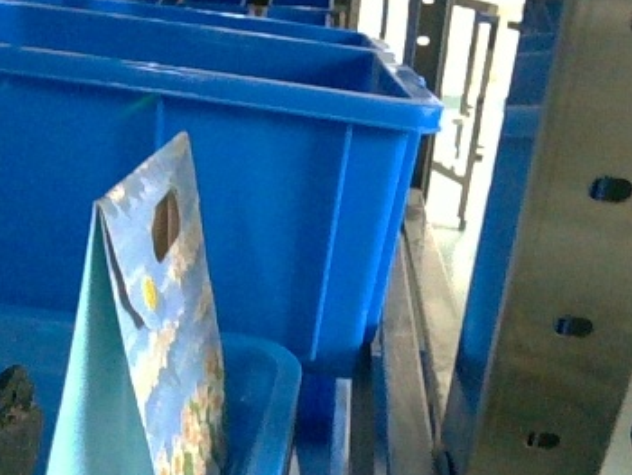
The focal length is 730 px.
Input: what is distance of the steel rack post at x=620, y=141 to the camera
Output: 21.6 cm
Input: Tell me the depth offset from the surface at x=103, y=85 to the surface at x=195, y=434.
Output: -7.1 cm
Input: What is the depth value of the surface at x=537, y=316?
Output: 24.7 cm
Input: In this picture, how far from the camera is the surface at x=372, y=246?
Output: 41.0 cm
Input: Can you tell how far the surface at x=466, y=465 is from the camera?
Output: 28.5 cm
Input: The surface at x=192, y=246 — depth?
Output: 30.9 cm
